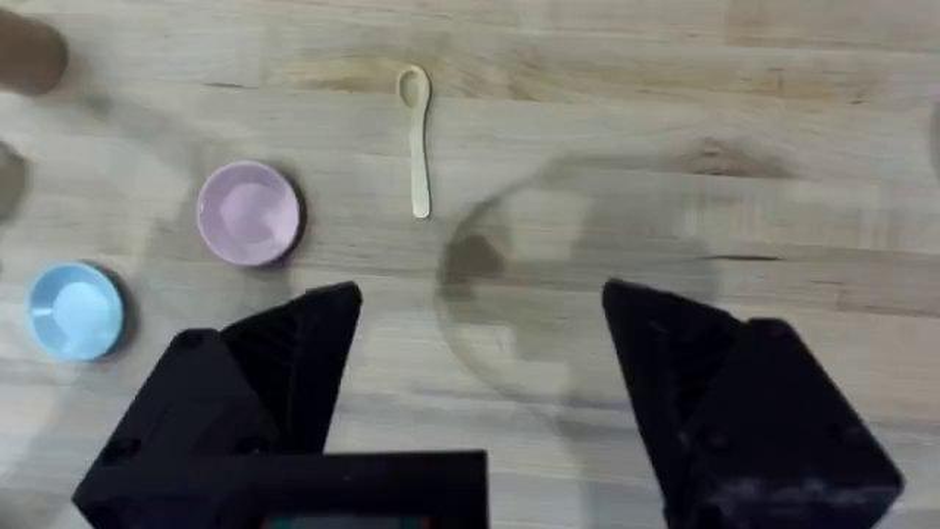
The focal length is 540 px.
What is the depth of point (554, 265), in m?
0.40
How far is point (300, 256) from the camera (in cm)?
41.3
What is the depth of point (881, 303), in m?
0.39
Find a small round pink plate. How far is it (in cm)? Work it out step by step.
Location: (250, 204)
Edges: (197, 213), (300, 213)
Span in the image = 300 - 197 = 103 px
True span ≈ 8.0 cm
Distance from the camera = focal length × true span / span in the image = 540 × 8.0 / 103 = 41.9 cm
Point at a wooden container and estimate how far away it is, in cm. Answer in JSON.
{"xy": [34, 53], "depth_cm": 39.1}
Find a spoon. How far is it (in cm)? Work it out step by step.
Location: (413, 88)
Edges: (414, 66), (414, 216)
Span in the image = 216 - 66 = 150 px
True span ≈ 10.9 cm
Distance from the camera = focal length × true span / span in the image = 540 × 10.9 / 150 = 39.2 cm
